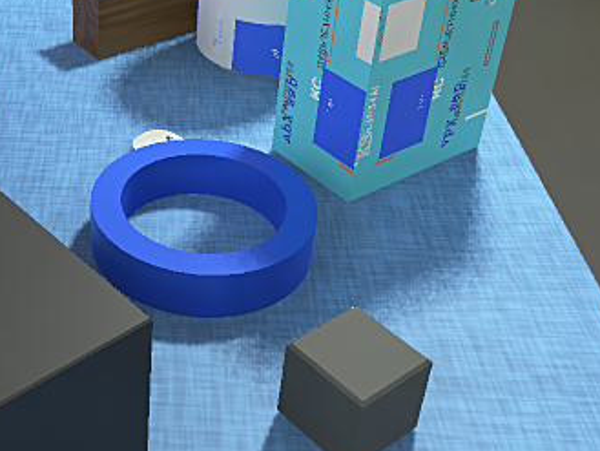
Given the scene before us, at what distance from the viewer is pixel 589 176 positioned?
2.111 metres

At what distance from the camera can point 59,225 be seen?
0.470 meters

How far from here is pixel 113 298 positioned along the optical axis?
12.23 inches

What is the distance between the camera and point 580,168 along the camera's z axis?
212.9cm

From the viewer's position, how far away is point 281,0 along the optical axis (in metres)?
0.565

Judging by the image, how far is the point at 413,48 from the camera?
0.479 m

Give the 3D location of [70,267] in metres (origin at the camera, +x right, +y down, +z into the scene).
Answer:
(-0.074, 0.014, 0.319)

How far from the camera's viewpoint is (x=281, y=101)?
1.713ft

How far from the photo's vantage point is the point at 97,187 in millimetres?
458

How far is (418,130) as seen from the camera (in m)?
0.519
